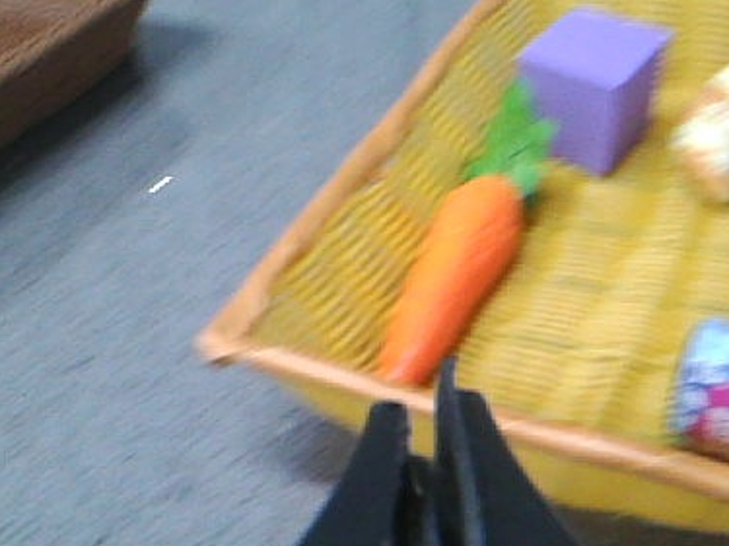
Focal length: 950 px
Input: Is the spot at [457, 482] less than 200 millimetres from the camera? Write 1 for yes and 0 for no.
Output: 1
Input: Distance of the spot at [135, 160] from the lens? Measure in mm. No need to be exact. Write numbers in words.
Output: five hundred eighty millimetres
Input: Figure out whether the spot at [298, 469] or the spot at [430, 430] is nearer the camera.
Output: the spot at [430, 430]
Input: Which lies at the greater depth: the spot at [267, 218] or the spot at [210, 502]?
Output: the spot at [267, 218]
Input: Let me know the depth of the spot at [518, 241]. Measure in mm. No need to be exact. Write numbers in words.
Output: four hundred fifty-two millimetres
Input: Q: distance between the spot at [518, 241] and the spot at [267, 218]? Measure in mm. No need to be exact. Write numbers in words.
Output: one hundred forty-five millimetres
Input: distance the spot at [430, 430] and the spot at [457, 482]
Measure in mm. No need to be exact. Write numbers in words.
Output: twelve millimetres
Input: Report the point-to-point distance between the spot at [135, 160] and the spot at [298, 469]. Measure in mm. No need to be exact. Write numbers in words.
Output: two hundred seventy-one millimetres
